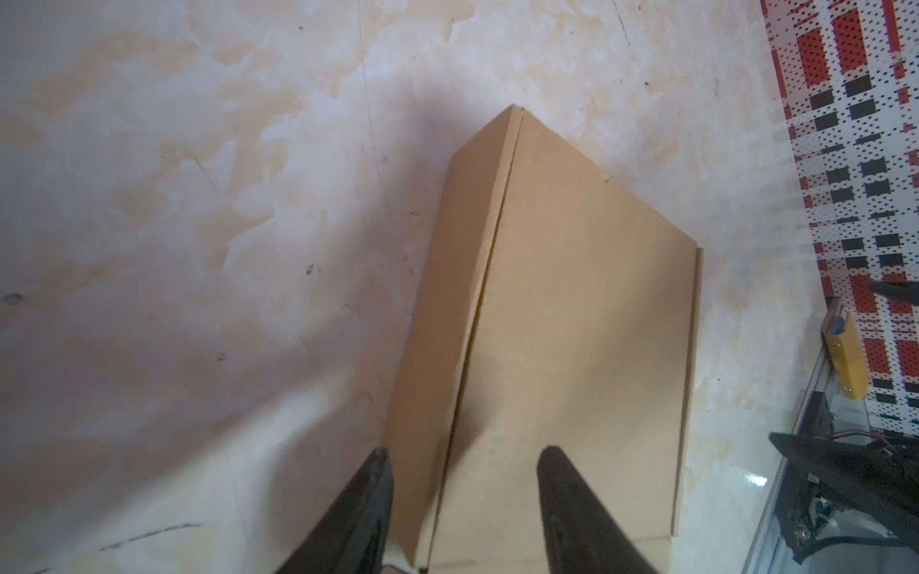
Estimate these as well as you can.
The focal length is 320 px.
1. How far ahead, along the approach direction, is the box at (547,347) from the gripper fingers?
About 4.0 cm.
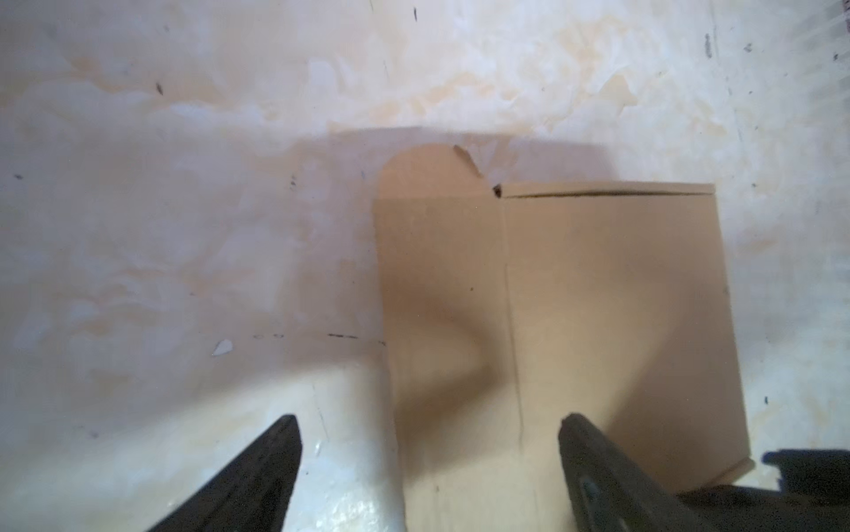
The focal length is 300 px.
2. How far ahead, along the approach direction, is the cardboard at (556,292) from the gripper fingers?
About 4.5 cm.
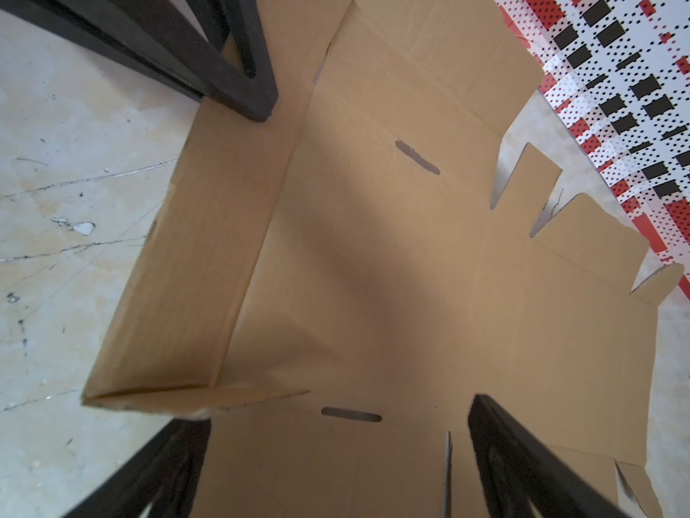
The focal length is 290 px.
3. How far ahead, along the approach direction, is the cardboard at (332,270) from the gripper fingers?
About 7.5 cm.
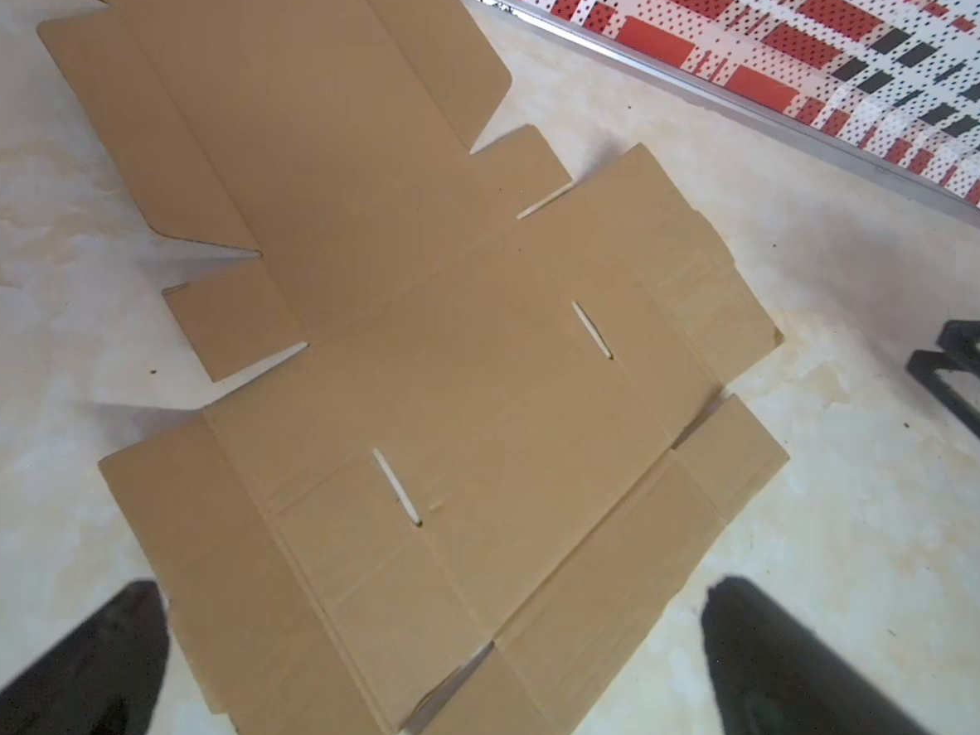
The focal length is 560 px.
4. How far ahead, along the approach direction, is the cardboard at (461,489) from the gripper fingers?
About 14.5 cm.
